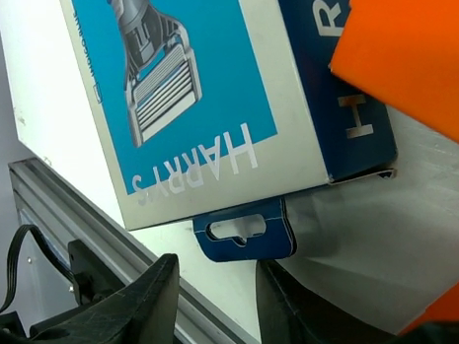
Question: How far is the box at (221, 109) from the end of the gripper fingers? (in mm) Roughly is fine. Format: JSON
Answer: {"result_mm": 61}

